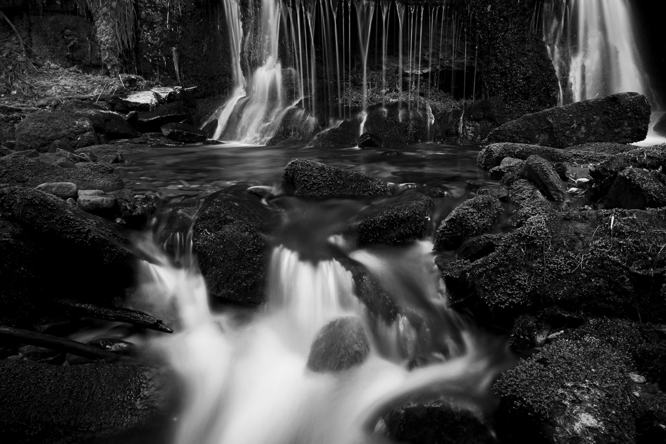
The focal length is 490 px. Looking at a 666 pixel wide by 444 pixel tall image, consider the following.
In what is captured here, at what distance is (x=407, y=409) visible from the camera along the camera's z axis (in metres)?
2.81

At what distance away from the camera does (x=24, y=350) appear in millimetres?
3220

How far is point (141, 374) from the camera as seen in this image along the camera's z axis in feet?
10.4

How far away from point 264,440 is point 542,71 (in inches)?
327

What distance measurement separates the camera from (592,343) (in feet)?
8.30

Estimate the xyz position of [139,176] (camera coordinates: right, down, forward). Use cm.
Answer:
(-250, -59, 637)

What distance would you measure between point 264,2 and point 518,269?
30.4 ft

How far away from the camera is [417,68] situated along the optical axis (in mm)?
9781

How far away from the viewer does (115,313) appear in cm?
361

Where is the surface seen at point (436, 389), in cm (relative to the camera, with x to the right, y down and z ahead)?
(64, 103, 303)

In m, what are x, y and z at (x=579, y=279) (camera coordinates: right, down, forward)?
(1.47, 0.34, 2.87)

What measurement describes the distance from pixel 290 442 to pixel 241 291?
1325 millimetres

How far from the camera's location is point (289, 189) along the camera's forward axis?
17.9 feet

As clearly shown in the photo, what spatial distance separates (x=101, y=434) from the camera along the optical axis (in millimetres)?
2801

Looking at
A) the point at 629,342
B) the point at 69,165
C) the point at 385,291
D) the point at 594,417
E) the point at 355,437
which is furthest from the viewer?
the point at 69,165

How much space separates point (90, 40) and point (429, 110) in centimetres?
877

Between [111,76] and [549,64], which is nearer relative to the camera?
[549,64]

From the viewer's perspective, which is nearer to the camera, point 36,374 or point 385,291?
point 36,374

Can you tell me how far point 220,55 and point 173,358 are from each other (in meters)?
9.42

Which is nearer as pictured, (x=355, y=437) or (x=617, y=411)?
(x=617, y=411)

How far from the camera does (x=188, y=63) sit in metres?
11.9

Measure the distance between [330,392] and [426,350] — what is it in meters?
0.72

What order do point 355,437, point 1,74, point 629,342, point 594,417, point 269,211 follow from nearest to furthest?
point 594,417 < point 629,342 < point 355,437 < point 269,211 < point 1,74
